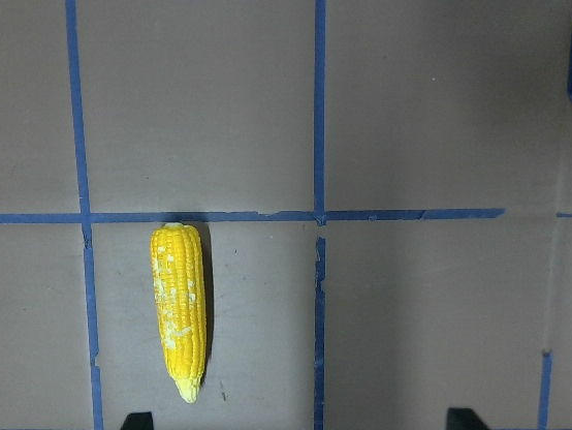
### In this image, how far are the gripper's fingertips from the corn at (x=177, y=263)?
The gap from the gripper tips to the corn at (x=177, y=263) is around 0.298 m.

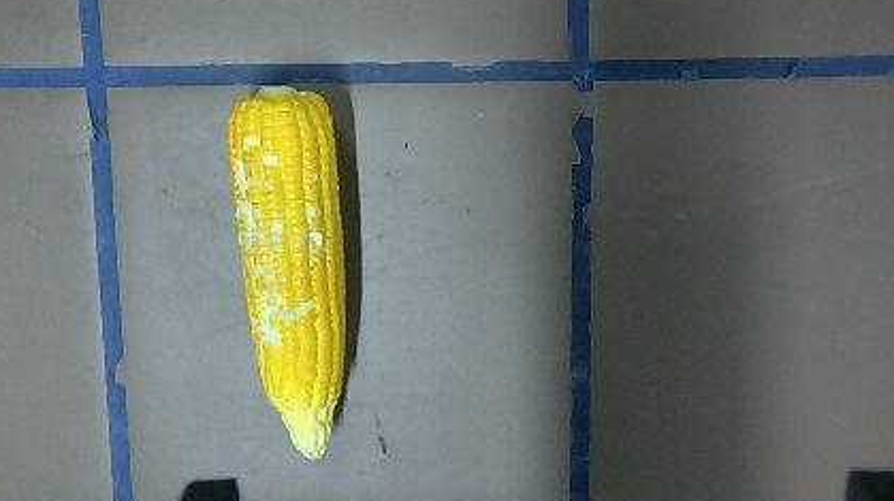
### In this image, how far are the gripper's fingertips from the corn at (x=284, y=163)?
The gap from the gripper tips to the corn at (x=284, y=163) is around 0.297 m.

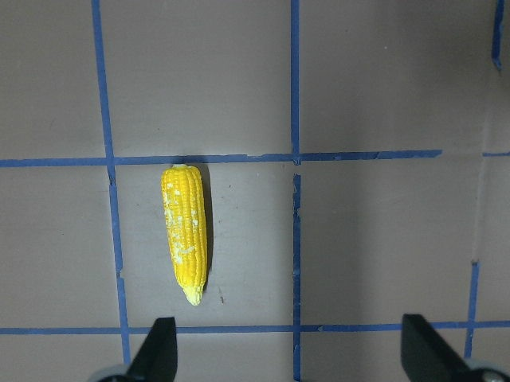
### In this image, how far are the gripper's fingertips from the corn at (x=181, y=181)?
The gap from the gripper tips to the corn at (x=181, y=181) is around 0.294 m.

